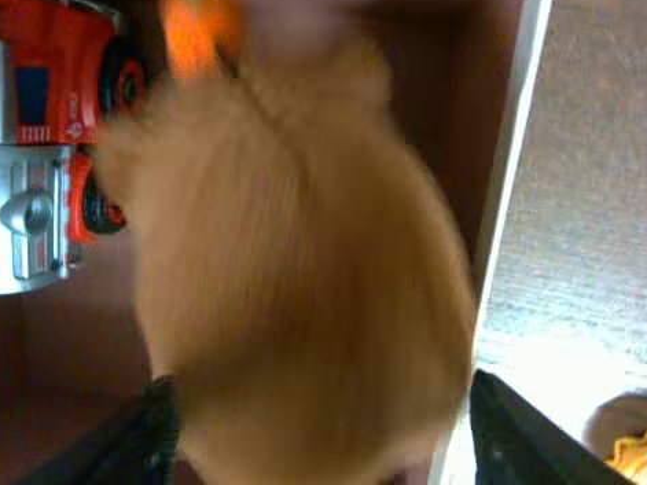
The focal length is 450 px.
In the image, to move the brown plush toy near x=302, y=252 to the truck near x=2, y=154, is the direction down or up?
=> Up
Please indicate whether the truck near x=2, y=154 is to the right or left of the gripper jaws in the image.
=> Left
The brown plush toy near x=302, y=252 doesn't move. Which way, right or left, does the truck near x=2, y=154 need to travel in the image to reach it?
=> Right
